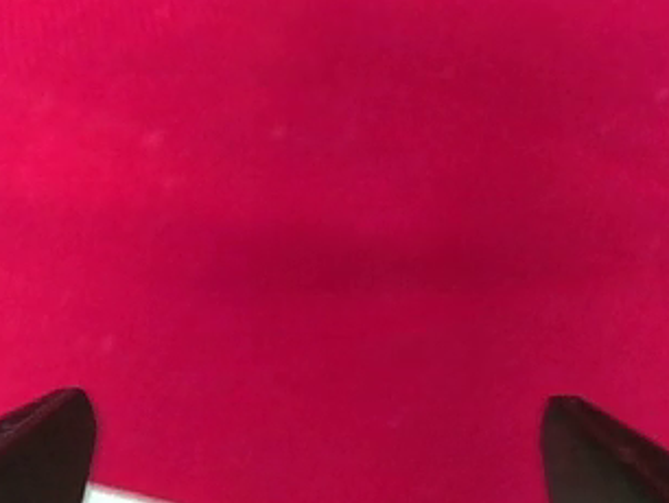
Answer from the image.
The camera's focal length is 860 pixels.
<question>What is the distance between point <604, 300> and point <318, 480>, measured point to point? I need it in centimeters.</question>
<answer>9.2 centimeters</answer>
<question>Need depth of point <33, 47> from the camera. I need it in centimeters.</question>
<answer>20.6 centimeters</answer>
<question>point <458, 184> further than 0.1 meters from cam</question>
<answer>yes</answer>
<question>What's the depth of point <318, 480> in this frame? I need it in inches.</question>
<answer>9.3 inches</answer>
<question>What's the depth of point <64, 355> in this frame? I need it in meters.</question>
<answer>0.227 meters</answer>
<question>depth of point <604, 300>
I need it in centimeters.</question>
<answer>22.5 centimeters</answer>
